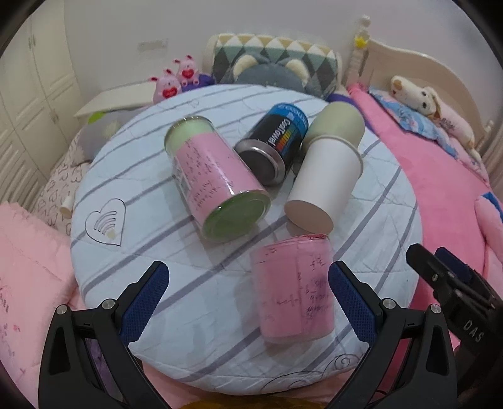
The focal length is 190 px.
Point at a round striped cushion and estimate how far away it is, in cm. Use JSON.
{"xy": [151, 252], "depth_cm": 17.1}
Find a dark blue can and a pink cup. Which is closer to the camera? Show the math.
Dark blue can: pixel (277, 143), depth ≈ 18.9 cm
Pink cup: pixel (294, 288), depth ≈ 10.8 cm
Depths: 10.8 < 18.9
Closer: pink cup
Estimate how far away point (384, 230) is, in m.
0.20
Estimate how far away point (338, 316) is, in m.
0.14
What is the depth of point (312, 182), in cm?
16.7
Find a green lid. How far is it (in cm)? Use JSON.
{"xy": [237, 216], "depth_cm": 15.7}
